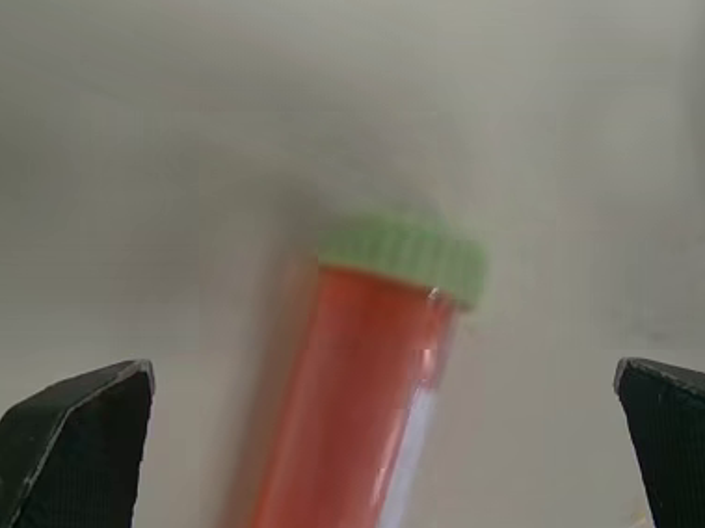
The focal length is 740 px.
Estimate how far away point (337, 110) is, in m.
0.151
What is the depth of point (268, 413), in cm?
14.8
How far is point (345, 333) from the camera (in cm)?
14.2
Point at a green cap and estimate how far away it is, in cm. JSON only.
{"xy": [419, 253], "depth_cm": 14.5}
